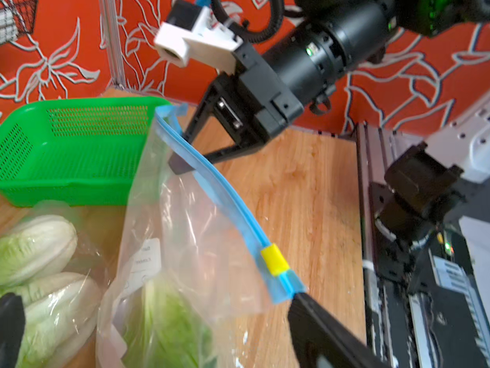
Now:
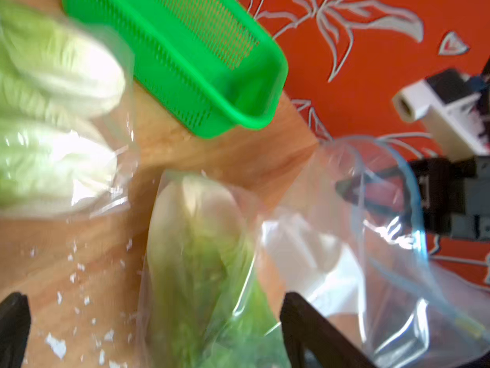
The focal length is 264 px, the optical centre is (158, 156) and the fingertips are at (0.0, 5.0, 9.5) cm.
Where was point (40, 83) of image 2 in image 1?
[18, 280]
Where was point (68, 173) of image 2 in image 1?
[64, 319]
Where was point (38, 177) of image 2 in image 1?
[48, 337]
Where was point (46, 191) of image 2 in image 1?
[58, 341]
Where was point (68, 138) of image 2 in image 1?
[49, 300]
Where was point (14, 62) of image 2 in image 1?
out of view
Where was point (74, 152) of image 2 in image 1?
[57, 304]
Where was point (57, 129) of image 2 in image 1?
[41, 299]
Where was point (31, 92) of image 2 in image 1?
[15, 290]
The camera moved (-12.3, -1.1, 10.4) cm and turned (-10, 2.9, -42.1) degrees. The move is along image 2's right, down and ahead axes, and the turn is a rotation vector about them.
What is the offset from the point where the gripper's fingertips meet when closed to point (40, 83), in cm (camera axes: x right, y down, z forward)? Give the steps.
In image 1: (18, 280)
Lens distortion: small, but non-square pixels can throw off triangulation
Depth by eye ≈ 22.4 cm
Right of the camera ≈ -10.0 cm
Down from the camera ≈ -5.8 cm
Offset = (right, down, depth) - fingertips = (-10.0, -5.8, 22.4) - (0.0, 5.0, 9.5) = (-10.0, -10.8, 12.9) cm
Between the fingers? no
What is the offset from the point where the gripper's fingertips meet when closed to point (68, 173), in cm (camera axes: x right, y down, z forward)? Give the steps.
In image 1: (64, 319)
Lens distortion: small, but non-square pixels can throw off triangulation
Depth by eye ≈ 21.1 cm
Right of the camera = (x - centre x) * depth / focal length = (68 - 158) * 21.1 / 264 = -7.2 cm
Down from the camera = (y - centre y) * depth / focal length = (173 - 156) * 21.1 / 264 = 1.4 cm
Offset = (right, down, depth) - fingertips = (-7.2, 1.4, 21.1) - (0.0, 5.0, 9.5) = (-7.2, -3.6, 11.6) cm
Between the fingers? no
